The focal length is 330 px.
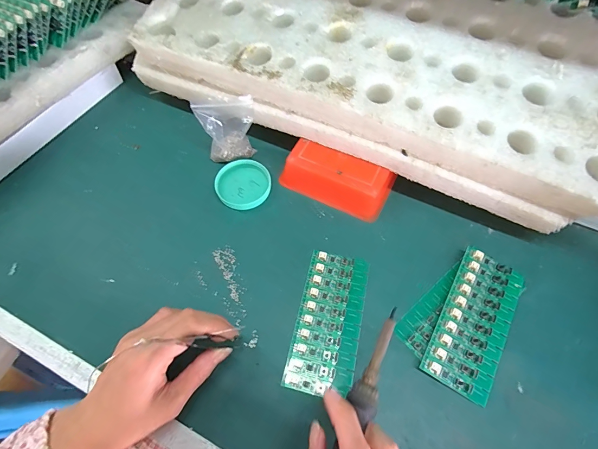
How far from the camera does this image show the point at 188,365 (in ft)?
0.89

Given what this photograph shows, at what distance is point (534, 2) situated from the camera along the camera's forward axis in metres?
0.36

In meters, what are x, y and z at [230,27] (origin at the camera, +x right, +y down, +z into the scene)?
(-0.082, -0.235, 0.384)

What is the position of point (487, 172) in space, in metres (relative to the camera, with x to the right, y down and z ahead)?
(0.183, -0.050, 0.320)

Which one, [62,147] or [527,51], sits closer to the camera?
[527,51]

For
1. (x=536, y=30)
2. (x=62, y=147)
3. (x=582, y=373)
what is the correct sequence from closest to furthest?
(x=582, y=373)
(x=536, y=30)
(x=62, y=147)

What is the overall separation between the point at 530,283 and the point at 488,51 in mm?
247

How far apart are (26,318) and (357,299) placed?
1.110ft

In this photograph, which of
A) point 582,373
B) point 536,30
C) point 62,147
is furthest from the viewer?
point 62,147

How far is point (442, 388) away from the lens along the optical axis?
299mm

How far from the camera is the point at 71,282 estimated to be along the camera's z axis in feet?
1.14

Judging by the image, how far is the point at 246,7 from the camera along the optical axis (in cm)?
39.2

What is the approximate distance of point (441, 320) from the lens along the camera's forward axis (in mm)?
321

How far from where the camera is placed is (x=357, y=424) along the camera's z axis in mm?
225

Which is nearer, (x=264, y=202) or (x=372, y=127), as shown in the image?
(x=372, y=127)

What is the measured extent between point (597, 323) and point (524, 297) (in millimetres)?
69

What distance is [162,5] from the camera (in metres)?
0.41

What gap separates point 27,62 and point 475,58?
1.753 feet

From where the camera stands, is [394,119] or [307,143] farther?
[307,143]

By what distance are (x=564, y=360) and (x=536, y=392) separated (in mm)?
46

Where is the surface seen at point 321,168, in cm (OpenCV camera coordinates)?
(2.5, -6.5, 37.4)

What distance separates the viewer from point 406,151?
0.34 m

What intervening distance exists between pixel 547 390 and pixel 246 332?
0.926ft
